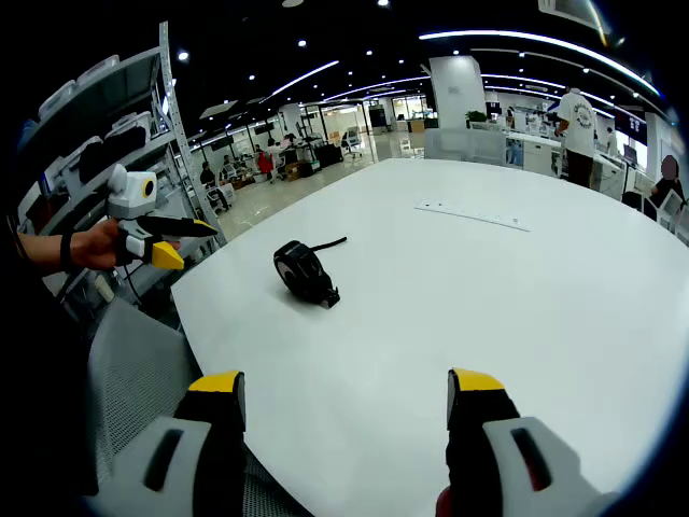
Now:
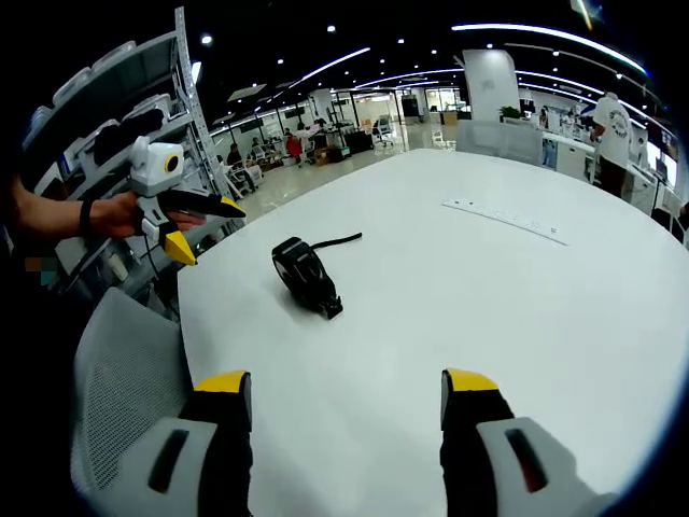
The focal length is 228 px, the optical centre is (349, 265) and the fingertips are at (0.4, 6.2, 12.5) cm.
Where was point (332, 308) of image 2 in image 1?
[331, 298]
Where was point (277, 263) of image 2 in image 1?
[279, 264]
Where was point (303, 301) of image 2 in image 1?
[304, 295]
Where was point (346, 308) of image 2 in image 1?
[342, 298]
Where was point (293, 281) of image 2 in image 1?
[295, 278]
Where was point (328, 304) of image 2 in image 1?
[328, 295]
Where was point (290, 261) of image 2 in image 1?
[293, 260]
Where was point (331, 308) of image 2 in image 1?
[330, 298]
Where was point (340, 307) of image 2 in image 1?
[338, 296]
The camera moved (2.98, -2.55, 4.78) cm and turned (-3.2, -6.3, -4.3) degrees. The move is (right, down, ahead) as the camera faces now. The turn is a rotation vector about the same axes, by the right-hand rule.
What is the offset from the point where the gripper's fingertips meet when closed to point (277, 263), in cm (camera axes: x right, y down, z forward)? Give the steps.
Same point in image 1: (279, 264)
Lens distortion: small
With the camera's turn undone = (279, 264) rotated by (3.2, 6.3, 4.3) degrees = (306, 247)
Shift in x = 306 - 277 = 29 px
Pixels from centre = 306 - 349 = -43 px
Depth = (focal length * move right - pixels from centre * move ahead) / shift = (228 * 2.98 - (-43) * 4.78) / 29 = (679.44 - (-205.54)) / 29 = 884.98 / 29 = 30.5 cm
Right of the camera: about -10.0 cm
Down from the camera: about -0.3 cm
Offset = (right, down, depth) - fingertips = (-10.0, -0.3, 30.5) - (0.4, 6.2, 12.5) = (-10.4, -6.5, 18.0) cm
Would closing now pinch that exact spot? no
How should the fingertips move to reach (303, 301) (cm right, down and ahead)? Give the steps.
Same point in image 1: (304, 295)
Lens distortion: small
With the camera's turn undone = (304, 295) rotated by (3.2, 6.3, 4.3) degrees = (328, 279)
Shift in x = 328 - 303 = 25 px
Pixels from centre = 328 - 349 = -21 px
Depth = (focal length * move right - pixels from centre * move ahead) / shift = (228 * 2.98 - (-21) * 4.78) / 25 = (679.44 - (-100.38)) / 25 = 779.82 / 25 = 31.2 cm
Right of the camera = (x - centre x) * depth / focal length = (303 - 349) * 31.2 / 228 = -6.3 cm
Down from the camera = (y - centre y) * depth / focal length = (301 - 265) * 31.2 / 228 = 4.9 cm
Offset = (right, down, depth) - fingertips = (-6.3, 4.9, 31.2) - (0.4, 6.2, 12.5) = (-6.7, -1.3, 18.7) cm
Would closing now pinch that exact spot? no
